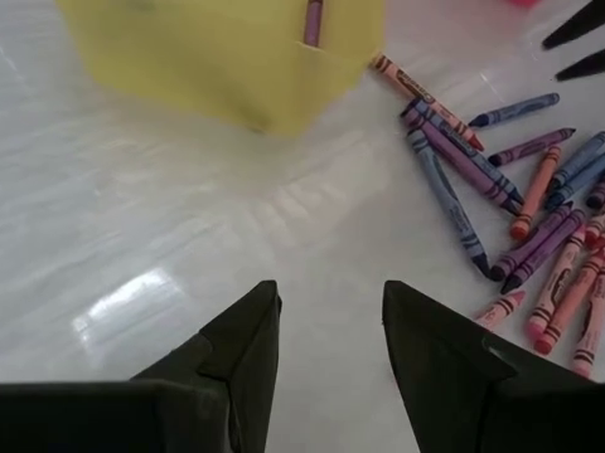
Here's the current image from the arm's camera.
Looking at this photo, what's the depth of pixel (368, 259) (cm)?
About 21 cm.

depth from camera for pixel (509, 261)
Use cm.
23 cm from the camera.

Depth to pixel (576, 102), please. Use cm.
Pixel (576, 102) sits about 32 cm away.

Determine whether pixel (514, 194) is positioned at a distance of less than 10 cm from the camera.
No.

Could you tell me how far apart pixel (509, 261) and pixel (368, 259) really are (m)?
It comes to 0.09 m.

